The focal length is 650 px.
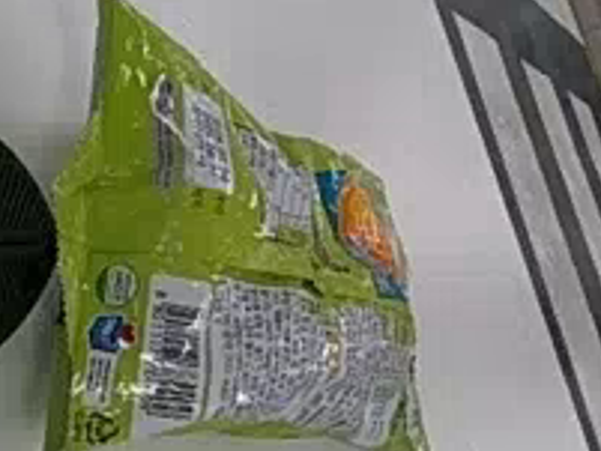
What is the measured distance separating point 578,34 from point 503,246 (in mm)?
6380

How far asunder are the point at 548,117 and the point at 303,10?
403.4 centimetres

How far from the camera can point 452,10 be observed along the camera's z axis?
135.12 inches

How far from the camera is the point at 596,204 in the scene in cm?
435.1

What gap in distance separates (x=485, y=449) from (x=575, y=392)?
269.1 cm

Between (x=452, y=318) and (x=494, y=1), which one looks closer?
(x=452, y=318)

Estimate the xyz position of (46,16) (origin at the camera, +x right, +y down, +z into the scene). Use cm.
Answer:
(-11.1, -9.1, 27.6)

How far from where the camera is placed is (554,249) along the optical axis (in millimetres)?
3335

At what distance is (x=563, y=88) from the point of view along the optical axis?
4834 millimetres

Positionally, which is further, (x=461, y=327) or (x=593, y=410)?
(x=593, y=410)

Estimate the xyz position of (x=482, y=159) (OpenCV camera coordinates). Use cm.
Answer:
(17.0, -6.2, 62.7)

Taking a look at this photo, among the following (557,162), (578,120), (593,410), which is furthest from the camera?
(578,120)

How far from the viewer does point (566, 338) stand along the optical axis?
3004 mm

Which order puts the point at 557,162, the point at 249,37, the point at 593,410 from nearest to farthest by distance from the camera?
1. the point at 249,37
2. the point at 593,410
3. the point at 557,162

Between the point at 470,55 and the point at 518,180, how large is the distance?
0.687 m

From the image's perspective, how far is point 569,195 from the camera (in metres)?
3.887

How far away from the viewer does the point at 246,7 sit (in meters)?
0.407

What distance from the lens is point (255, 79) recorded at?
1.269ft

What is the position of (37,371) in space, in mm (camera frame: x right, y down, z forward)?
(-90, 50, 216)

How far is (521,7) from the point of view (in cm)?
474.7

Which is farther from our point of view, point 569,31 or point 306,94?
point 569,31

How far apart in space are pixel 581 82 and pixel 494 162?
2.902 metres

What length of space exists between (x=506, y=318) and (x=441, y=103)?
199mm
